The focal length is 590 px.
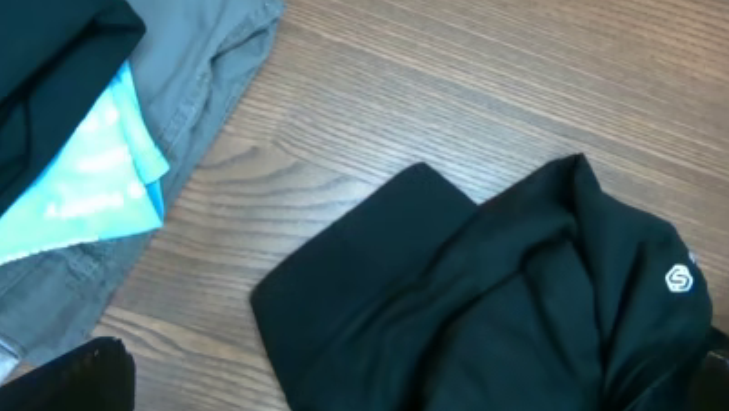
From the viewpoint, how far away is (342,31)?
416 millimetres

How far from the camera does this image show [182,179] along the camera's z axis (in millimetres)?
366

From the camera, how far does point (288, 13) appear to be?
0.413m

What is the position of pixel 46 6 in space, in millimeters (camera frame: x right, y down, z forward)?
(-139, -87, 264)

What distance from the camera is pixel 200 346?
0.379m

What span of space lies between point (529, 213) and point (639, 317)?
10.0cm

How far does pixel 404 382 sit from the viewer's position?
14.95 inches

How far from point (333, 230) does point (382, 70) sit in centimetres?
11.9

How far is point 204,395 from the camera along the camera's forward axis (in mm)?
377

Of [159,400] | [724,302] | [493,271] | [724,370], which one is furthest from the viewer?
[724,302]

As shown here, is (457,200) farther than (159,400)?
Yes

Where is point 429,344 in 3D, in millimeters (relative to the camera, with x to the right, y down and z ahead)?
(43, 89, 386)

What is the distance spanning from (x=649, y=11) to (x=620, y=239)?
7.84 inches

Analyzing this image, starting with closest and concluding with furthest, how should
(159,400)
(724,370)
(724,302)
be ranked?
(724,370)
(159,400)
(724,302)

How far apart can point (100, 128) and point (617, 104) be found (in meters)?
0.355

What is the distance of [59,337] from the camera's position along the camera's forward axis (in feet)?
1.079

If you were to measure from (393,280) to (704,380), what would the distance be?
30.5cm

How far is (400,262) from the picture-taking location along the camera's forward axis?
39.6cm

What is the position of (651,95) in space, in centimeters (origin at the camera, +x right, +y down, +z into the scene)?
(22.7, -8.7, 44.4)

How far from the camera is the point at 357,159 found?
0.407 meters

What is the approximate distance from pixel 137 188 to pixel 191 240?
0.261 feet

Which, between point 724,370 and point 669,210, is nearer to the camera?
point 724,370

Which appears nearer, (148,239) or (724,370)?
(724,370)
